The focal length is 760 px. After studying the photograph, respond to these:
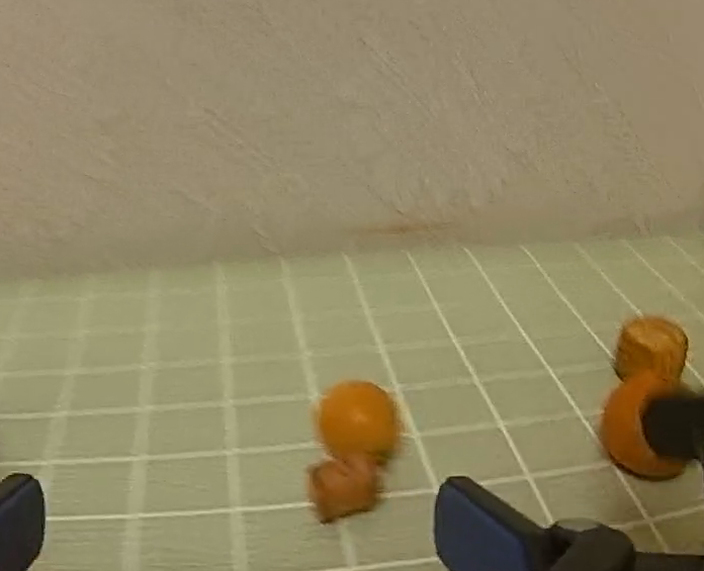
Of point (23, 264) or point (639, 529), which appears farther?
point (23, 264)

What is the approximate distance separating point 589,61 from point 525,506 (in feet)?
1.044

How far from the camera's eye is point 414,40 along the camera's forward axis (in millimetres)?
444

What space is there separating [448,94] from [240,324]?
0.653ft

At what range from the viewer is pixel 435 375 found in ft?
1.149

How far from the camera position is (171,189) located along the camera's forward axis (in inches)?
17.87

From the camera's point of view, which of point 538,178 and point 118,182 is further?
point 538,178

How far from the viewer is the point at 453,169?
48.4cm

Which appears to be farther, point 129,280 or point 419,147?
point 419,147

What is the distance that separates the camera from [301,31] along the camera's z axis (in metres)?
0.429

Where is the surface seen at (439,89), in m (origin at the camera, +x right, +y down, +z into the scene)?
(0.057, -0.122, 0.460)

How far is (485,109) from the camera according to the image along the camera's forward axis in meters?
0.471

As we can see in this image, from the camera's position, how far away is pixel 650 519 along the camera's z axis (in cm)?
26.1

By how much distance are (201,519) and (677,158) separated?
0.425m

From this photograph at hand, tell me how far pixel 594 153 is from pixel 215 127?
0.839 ft

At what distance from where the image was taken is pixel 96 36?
406 millimetres

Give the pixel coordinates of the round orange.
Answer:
(626, 432)

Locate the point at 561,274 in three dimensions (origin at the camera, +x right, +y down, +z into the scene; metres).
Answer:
(0.128, -0.007, 0.448)
